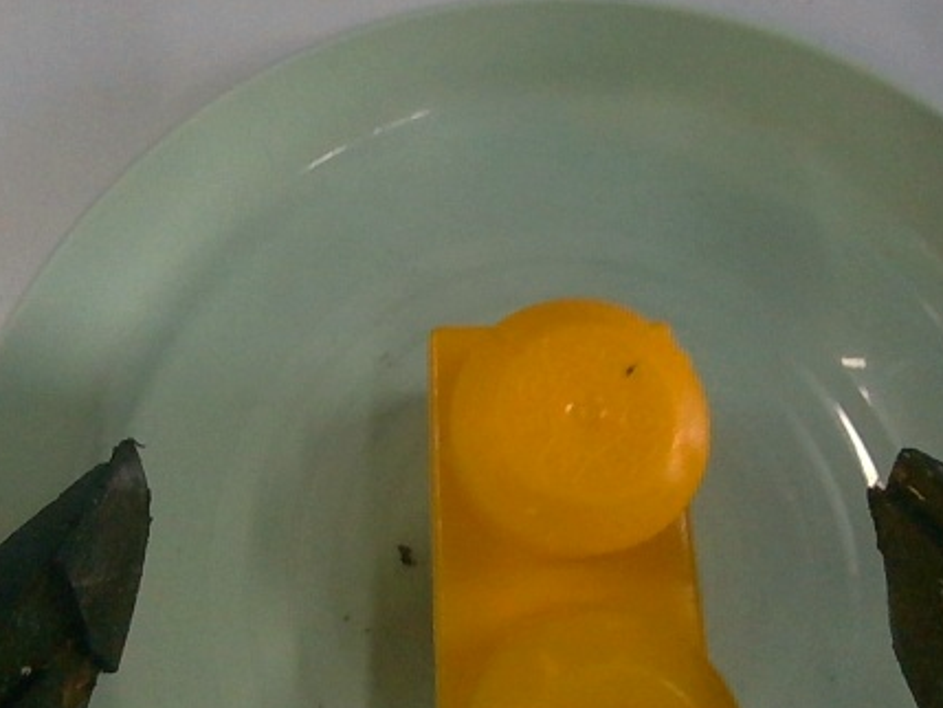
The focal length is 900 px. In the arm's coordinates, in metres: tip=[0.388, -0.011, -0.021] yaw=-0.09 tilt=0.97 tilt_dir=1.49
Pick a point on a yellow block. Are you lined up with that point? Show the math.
Yellow block: pixel (574, 566)
Going straight down, the gripper lands at: (503, 502)
Error right in the image ≈ 0.007 m
Error up in the image ≈ -0.007 m
Image right, in the arm's axes = (cos(yaw), sin(yaw)) = (cos(-0.09), sin(-0.09)) = (0.996, -0.090)
Image up, in the arm's axes = (-sin(yaw), cos(yaw)) = (0.090, 0.996)
Move = error right × image right + error up × image up = 0.007 × (0.996, -0.090) + (-0.007) × (0.090, 0.996) = (0.006, -0.008) m
Target = tip + move = (0.388, -0.011) + (0.006, -0.008) = (0.394, -0.019) m
Distance to move = √(0.006² + (-0.008)²) = 0.010 m
Lined up (within 0.02 m)? 0.010 < 0.02, so yes
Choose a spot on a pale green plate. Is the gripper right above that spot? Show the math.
Pale green plate: pixel (258, 253)
Going straight down, the gripper lands at: (503, 502)
Error right in the image ≈ -0.038 m
Error up in the image ≈ 0.051 m
Image right, in the arm's axes = (cos(yaw), sin(yaw)) = (cos(-0.09), sin(-0.09)) = (0.996, -0.090)
Image up, in the arm's axes = (-sin(yaw), cos(yaw)) = (0.090, 0.996)
Move = error right × image right + error up × image up = -0.038 × (0.996, -0.090) + 0.051 × (0.090, 0.996) = (-0.033, 0.054) m
Target = tip + move = (0.388, -0.011) + (-0.033, 0.054) = (0.355, 0.043) m
Distance to move = √((-0.033)² + 0.054²) = 0.063 m
Lined up (within 0.02 m)? 0.063 ≥ 0.02, so no
